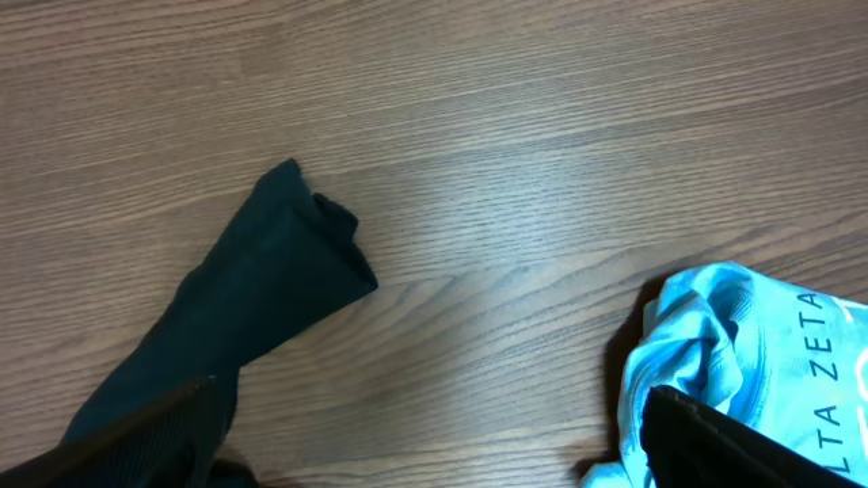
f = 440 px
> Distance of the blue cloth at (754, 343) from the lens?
~28.7 centimeters
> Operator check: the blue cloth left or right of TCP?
right
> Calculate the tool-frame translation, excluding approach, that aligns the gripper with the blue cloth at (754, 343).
right 21.1 centimeters and down 11.3 centimeters
